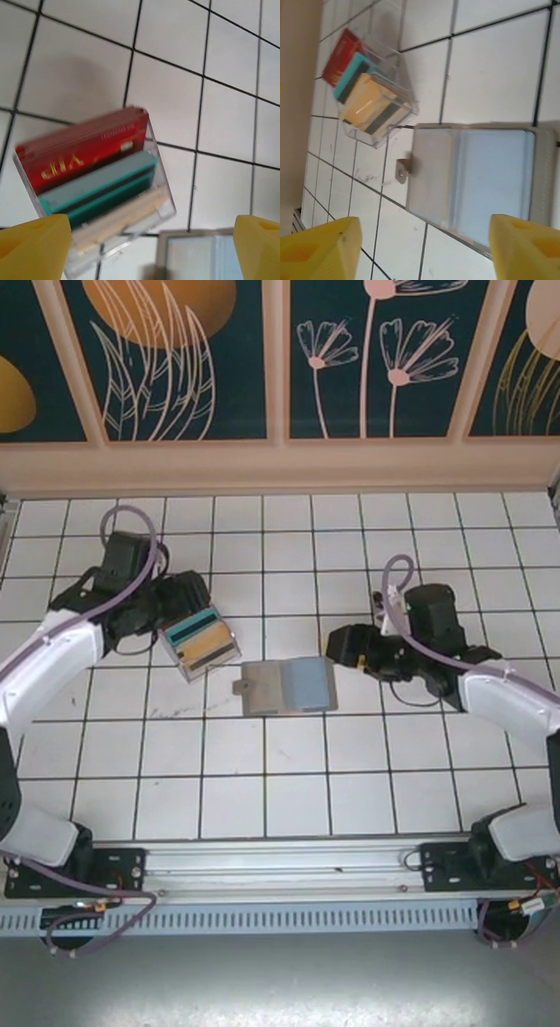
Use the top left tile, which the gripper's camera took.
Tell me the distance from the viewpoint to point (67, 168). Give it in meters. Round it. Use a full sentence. Seen from the camera, point (67, 168) lies at a depth of 0.16 meters.
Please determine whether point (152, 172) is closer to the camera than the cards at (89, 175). nope
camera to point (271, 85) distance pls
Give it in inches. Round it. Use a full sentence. Point (271, 85) sits 14 inches from the camera.
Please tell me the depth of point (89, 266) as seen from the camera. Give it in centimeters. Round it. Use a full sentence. From the viewpoint of this photo, point (89, 266) is 22 centimeters away.
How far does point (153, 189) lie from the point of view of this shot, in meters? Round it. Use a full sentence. In this image, the depth of point (153, 189) is roughly 0.19 meters.
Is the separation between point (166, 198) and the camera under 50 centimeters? yep
